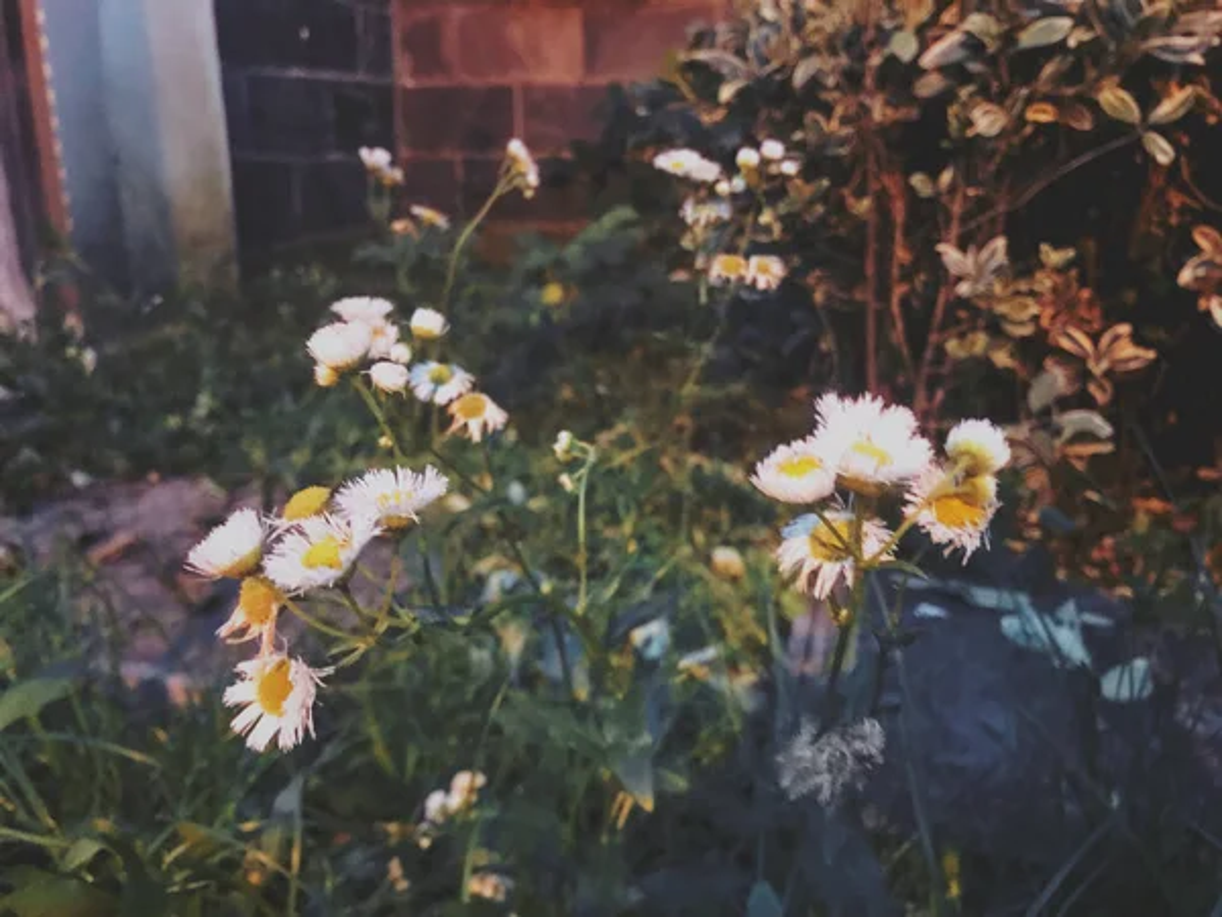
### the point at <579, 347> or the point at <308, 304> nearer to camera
The point at <579, 347> is closer to the camera.

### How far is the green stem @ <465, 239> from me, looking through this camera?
The green stem @ <465, 239> sits about 43.3 centimeters away.

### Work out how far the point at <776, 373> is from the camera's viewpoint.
Around 45.2 centimeters.

